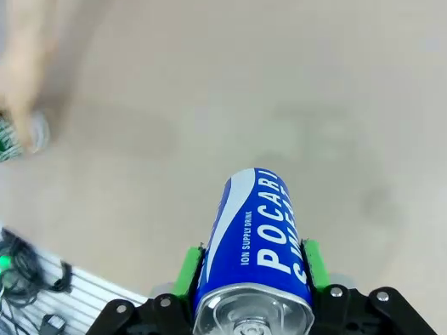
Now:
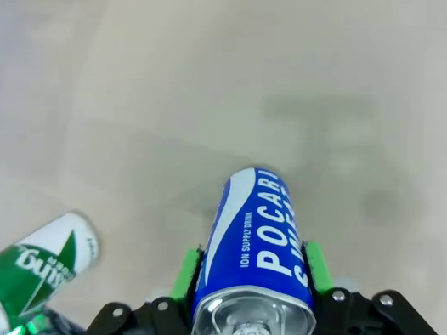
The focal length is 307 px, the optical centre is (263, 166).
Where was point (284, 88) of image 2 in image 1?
[146, 50]
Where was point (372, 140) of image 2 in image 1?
[205, 79]
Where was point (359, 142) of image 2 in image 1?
[195, 81]
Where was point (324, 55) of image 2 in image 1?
[172, 26]
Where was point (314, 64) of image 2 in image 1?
[165, 32]
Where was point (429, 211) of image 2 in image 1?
[258, 131]
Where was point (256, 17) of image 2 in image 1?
[131, 7]
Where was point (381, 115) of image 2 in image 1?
[211, 61]
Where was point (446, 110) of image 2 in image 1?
[267, 53]
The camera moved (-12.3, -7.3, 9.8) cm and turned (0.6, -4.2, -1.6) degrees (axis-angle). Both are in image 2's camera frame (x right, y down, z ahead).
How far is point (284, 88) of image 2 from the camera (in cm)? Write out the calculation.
Same point in image 1: (146, 50)
Lens distortion: too large to triangulate
Depth ≈ 22.8 cm
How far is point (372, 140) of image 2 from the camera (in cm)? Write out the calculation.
Same point in image 1: (205, 79)
Lens distortion: too large to triangulate
Depth ≈ 23.0 cm
